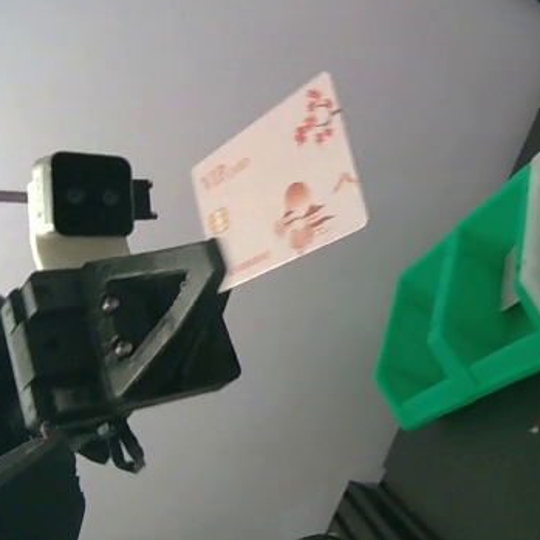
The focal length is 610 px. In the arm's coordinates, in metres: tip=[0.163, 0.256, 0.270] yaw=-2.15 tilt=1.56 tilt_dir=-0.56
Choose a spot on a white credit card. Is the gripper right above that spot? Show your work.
White credit card: pixel (279, 194)
Where the gripper would land: right of the picture
Offset right in the picture ≈ -0.020 m
Offset up in the picture ≈ 0.133 m
Picture right, in the arm's axes = (cos(yaw), sin(yaw)) = (cos(-2.15), sin(-2.15)) = (-0.547, -0.837)
Picture up, in the arm's axes = (-sin(yaw), cos(yaw)) = (0.837, -0.547)
Move = offset right · picture right + offset up · picture up = -0.020 · (-0.547, -0.837) + 0.133 · (0.837, -0.547) = (0.122, -0.056) m
Target = tip + move = (0.163, 0.256) + (0.122, -0.056) = (0.285, 0.200) m
Length of the move = √(0.122² + (-0.056)²) = 0.134 m
Lined up (within 0.02 m)? 0.134 ≥ 0.02, so no
